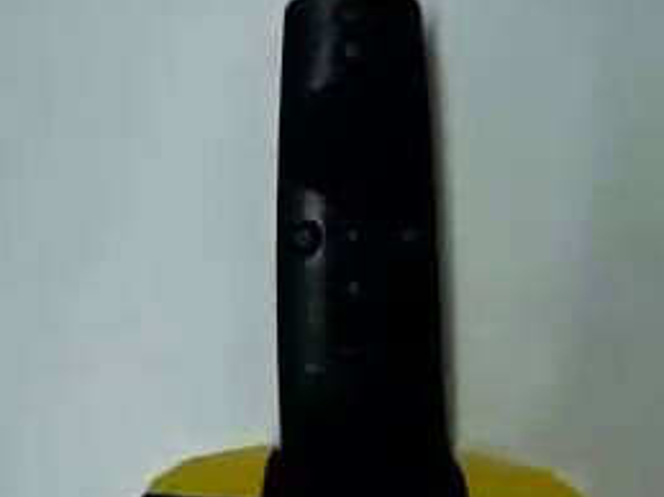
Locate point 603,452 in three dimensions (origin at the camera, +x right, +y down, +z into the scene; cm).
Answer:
(6.9, 5.5, 12.2)

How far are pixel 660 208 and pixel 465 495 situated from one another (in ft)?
0.310

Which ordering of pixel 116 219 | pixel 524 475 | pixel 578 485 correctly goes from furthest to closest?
pixel 116 219, pixel 578 485, pixel 524 475

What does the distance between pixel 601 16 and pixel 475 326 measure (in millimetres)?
100

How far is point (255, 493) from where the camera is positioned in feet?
0.295

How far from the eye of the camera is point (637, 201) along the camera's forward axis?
0.425ft

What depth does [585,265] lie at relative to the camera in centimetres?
12.9

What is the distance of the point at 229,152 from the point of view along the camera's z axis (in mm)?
146

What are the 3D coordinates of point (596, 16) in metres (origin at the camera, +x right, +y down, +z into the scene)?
(0.079, -0.068, 0.138)

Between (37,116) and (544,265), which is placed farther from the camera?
(37,116)

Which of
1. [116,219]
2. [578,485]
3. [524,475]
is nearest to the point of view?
[524,475]

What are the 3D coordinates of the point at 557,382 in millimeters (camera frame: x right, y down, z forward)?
(56, 35, 126)

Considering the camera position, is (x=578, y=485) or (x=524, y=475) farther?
(x=578, y=485)

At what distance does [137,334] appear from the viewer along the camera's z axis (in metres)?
0.142

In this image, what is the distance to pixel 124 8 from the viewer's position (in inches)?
6.24

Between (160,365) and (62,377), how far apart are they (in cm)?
3.4

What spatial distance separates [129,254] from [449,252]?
87 mm

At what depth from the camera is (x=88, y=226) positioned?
149mm

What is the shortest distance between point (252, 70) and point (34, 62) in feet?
0.274

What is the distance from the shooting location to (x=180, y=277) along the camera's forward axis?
143 mm

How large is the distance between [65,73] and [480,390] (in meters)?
0.159

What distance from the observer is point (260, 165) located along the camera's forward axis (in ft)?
0.473

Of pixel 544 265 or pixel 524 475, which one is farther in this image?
pixel 544 265
